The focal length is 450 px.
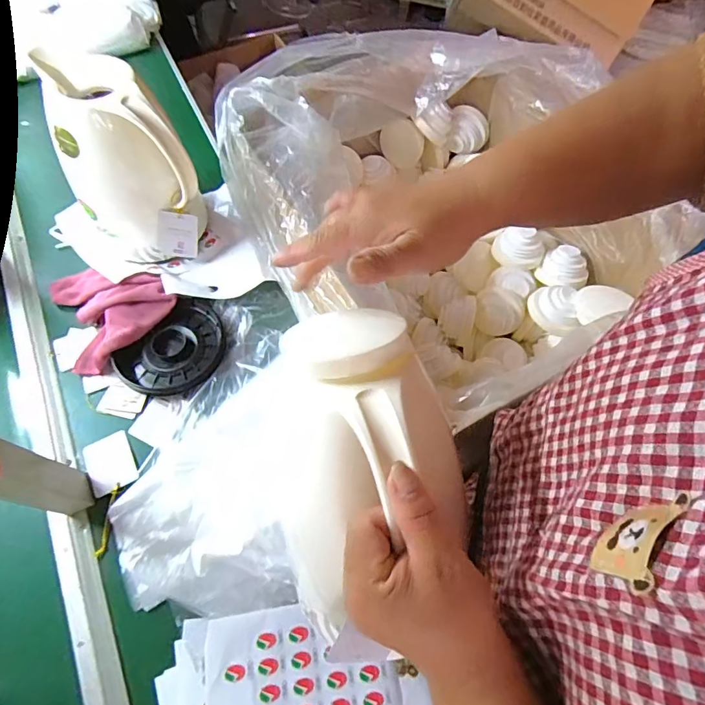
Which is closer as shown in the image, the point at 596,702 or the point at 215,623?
the point at 596,702

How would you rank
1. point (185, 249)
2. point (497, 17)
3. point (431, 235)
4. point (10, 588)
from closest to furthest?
point (431, 235)
point (10, 588)
point (185, 249)
point (497, 17)

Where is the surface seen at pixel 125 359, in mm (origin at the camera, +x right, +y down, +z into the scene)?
(-299, 9, 598)

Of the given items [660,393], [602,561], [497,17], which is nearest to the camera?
[602,561]

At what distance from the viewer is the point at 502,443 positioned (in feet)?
1.180

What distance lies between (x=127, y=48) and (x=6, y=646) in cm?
101.4

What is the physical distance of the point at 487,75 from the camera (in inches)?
29.47

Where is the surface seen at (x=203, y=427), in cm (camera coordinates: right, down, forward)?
(-18.4, 9.2, 55.7)

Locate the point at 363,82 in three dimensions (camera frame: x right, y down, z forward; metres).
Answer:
(0.017, -0.437, 0.733)

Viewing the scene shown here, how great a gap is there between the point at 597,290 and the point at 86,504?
775mm

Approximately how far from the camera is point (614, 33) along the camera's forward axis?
166.4 cm

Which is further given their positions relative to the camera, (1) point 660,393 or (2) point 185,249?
(2) point 185,249

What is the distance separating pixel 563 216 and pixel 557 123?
6.3 cm

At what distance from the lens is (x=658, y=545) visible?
17.6cm

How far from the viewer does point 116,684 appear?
45.6 centimetres

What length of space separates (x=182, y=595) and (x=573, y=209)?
517 millimetres

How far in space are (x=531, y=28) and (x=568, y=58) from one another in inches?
46.41

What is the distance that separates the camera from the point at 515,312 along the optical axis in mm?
772

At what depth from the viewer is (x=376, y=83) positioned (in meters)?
0.739

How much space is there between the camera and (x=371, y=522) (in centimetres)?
24.7

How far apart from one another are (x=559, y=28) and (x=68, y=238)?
1.749m

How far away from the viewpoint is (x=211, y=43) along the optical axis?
2.227 m

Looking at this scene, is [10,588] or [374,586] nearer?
[374,586]
